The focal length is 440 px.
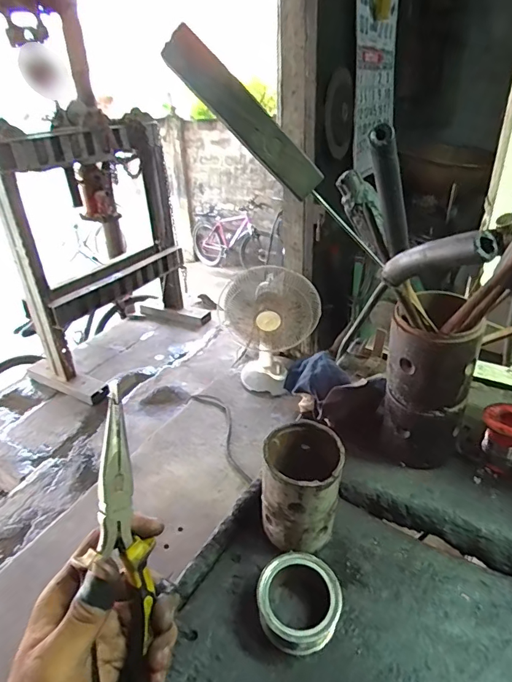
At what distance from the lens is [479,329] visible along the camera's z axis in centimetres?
38.0

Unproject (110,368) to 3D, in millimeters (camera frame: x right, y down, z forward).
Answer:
(-943, 177, 2835)

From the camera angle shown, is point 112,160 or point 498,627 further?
point 112,160

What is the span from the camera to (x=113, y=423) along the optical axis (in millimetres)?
309

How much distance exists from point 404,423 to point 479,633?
0.182m

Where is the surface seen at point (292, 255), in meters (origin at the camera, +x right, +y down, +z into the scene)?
(0.170, -0.398, 2.029)

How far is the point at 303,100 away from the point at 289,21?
26.4cm

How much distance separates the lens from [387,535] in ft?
1.360

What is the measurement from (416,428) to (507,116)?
0.319m

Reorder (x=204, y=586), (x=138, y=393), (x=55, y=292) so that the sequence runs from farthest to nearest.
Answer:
1. (x=138, y=393)
2. (x=55, y=292)
3. (x=204, y=586)

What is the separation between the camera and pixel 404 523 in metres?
0.450

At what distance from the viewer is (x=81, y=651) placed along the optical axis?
25.9cm

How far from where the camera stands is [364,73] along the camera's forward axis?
201.4cm

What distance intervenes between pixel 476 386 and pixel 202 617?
0.432 metres

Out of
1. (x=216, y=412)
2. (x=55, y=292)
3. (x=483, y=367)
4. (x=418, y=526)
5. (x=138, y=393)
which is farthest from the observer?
(x=138, y=393)

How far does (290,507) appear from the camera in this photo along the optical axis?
35.8 cm

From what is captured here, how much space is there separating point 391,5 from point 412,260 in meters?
2.462

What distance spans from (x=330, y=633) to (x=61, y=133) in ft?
7.679

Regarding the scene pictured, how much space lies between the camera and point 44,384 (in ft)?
8.693

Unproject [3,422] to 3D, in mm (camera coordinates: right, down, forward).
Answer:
(-1419, 457, 2452)

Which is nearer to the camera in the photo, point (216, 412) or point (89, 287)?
point (216, 412)

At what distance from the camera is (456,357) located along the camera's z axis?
15.30 inches

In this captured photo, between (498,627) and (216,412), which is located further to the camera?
(216,412)
